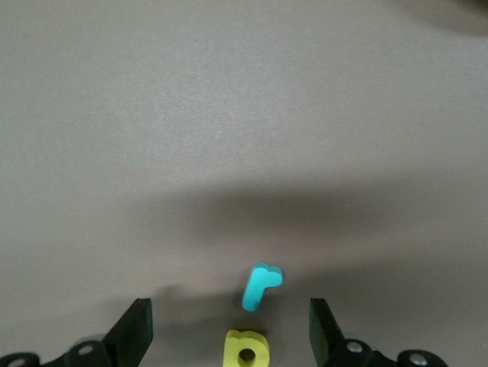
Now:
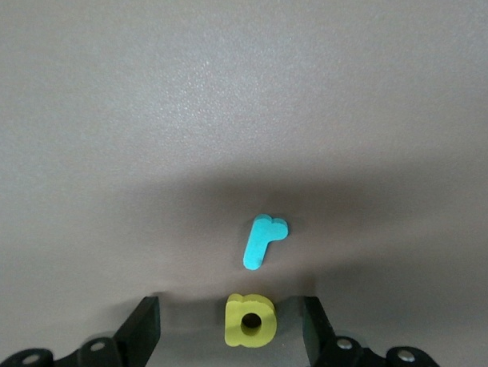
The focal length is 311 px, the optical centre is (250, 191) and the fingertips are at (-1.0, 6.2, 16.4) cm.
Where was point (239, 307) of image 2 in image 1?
[236, 343]
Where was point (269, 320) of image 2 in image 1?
[262, 355]
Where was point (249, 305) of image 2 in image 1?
[245, 342]
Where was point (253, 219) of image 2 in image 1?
[252, 267]
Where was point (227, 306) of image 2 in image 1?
[226, 341]
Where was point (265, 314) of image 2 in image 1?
[259, 350]
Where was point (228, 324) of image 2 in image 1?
[226, 357]
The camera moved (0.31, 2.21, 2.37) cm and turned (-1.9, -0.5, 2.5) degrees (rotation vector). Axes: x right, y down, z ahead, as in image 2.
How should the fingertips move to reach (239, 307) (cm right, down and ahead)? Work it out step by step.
In image 1: (236, 343)
Lens distortion: small
Corrected for the turn = (236, 343) rotated by (1.9, 0.5, -2.5) degrees = (245, 331)
Parallax in y = 331 - 307 = 24 px
Pixels from centre = 331 - 191 = 140 px
Depth = (focal length * move down - pixels from centre * move ahead) / parallax = (311 * 2.21 - 140 * 2.37) / 24 = (687.31 - 331.8) / 24 = 355.51 / 24 = 14.8 cm
Right of the camera = (x - centre x) * depth / focal length = (239 - 250) * 14.8 / 311 = -0.5 cm
Down from the camera = (y - centre y) * depth / focal length = (307 - 191) * 14.8 / 311 = 5.5 cm
From the fingertips = (right, down, depth) - fingertips = (-0.5, 5.5, 14.8) - (-1.0, 6.2, 16.4) = (0.5, -0.7, -1.6) cm
Would the fingertips close on that exact spot? yes
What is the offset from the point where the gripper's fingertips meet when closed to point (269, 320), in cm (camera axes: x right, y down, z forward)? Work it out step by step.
In image 1: (262, 355)
Lens distortion: small
Corrected for the turn = (262, 355) rotated by (1.9, 0.5, -2.5) degrees = (271, 341)
Parallax in y = 341 - 320 = 21 px
Pixels from centre = 341 - 191 = 150 px
Depth = (focal length * move down - pixels from centre * move ahead) / parallax = (311 * 2.21 - 150 * 2.37) / 21 = (687.31 - 355.5) / 21 = 331.81 / 21 = 15.8 cm
Right of the camera = (x - centre x) * depth / focal length = (269 - 250) * 15.8 / 311 = 1.0 cm
Down from the camera = (y - centre y) * depth / focal length = (320 - 191) * 15.8 / 311 = 6.6 cm
From the fingertips = (right, down, depth) - fingertips = (1.0, 6.6, 15.8) - (-1.0, 6.2, 16.4) = (2.0, 0.4, -0.6) cm
Would the fingertips close on that exact spot? yes
